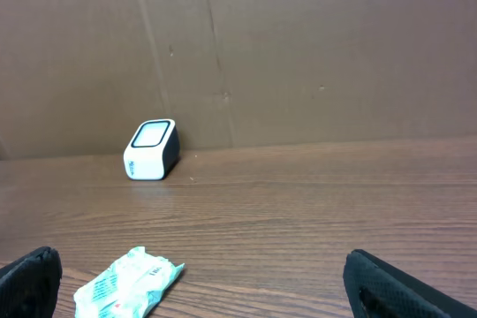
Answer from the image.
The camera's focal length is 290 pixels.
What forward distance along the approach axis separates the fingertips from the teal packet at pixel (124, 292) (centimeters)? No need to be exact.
14cm
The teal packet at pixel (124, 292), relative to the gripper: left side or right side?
left
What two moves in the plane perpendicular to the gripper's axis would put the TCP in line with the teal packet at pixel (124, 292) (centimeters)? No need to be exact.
left 9cm; down 18cm
